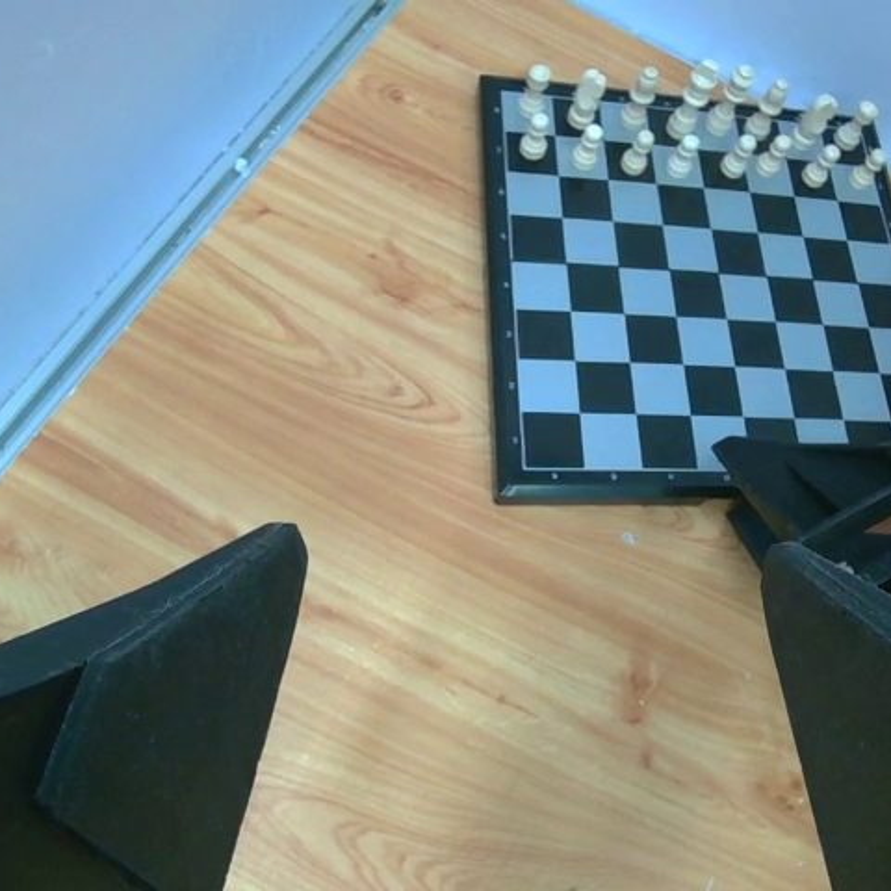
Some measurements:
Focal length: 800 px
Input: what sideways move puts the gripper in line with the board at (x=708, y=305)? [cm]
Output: right 9.8
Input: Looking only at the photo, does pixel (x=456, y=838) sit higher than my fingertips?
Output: no
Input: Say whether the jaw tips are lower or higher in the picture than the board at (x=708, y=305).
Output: lower
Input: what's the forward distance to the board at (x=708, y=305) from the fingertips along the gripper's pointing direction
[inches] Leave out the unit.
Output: 11.5
